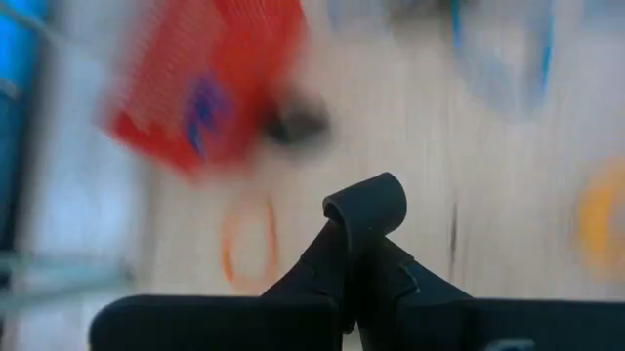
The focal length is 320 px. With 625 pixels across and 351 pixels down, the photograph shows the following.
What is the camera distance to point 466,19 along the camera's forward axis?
0.195m

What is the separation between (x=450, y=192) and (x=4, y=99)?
1.826 feet

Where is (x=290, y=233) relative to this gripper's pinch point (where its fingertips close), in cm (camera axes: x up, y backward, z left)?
(-1.9, -11.3, 2.8)

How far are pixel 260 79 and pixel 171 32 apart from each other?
9.8 centimetres

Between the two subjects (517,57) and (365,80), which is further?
(365,80)

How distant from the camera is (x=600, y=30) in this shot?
0.539 ft

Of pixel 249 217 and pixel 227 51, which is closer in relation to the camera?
pixel 249 217

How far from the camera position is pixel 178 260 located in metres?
0.263

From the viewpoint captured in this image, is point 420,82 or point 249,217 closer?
point 420,82

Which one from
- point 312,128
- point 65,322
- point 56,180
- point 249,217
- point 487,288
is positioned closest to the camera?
point 487,288

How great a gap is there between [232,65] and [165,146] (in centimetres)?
8.9

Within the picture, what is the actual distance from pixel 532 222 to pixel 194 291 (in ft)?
0.773

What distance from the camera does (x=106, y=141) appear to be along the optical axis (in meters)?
0.337

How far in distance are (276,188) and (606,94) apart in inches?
7.79

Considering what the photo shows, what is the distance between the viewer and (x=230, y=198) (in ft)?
0.821

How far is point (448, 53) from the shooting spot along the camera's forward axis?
7.72 inches

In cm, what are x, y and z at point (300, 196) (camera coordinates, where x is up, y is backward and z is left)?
(-1.3, -22.4, 1.1)

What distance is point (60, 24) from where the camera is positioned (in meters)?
0.430

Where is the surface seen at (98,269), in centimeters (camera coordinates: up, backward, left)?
(-8.9, -30.6, 21.3)

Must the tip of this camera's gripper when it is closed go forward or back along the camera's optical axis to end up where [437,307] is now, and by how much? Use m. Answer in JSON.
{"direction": "back", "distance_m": 0.066}

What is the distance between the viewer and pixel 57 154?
1.233 ft

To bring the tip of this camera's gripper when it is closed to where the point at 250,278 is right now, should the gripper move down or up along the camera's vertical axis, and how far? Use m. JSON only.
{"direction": "down", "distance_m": 0.054}

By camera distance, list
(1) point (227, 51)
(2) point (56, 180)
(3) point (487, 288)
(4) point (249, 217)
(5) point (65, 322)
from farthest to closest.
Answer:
(2) point (56, 180), (5) point (65, 322), (1) point (227, 51), (4) point (249, 217), (3) point (487, 288)

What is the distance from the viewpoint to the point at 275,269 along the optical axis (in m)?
0.222

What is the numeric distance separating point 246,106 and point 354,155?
3.10 inches

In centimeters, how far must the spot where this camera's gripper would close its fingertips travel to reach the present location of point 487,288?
10.6

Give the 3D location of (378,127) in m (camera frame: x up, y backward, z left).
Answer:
(0.034, -0.208, -0.041)
